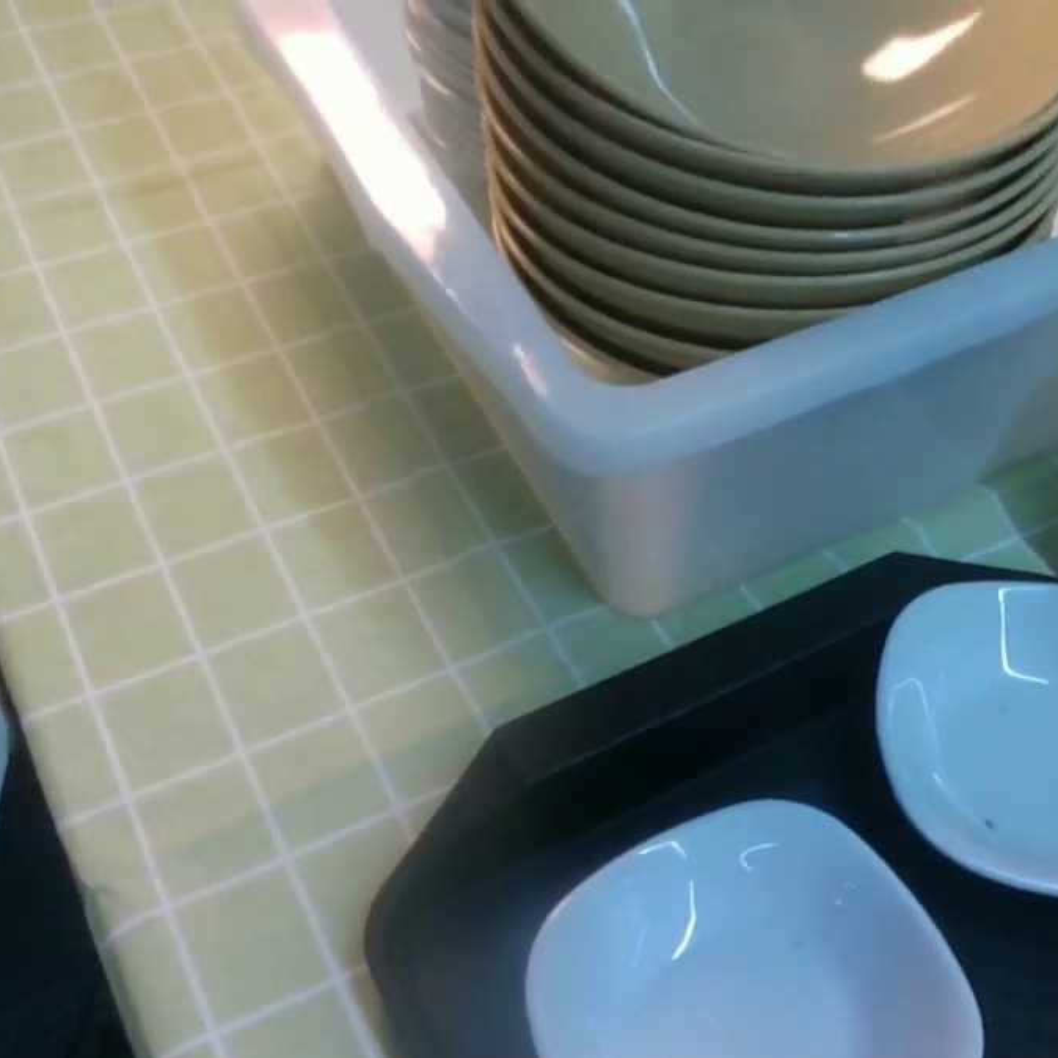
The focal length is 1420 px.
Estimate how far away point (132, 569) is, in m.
0.512
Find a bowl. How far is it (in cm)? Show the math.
Location: (751, 1002)
Opposite edges: (528, 965), (958, 965)
Apparent size = 958 − 528 = 430 px
Actual size ≈ 12.6 cm
Depth = focal length × actual size / apparent size = 1420 × 12.6 / 430 = 41.6 cm
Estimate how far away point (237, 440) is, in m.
0.551
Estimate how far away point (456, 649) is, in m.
0.504
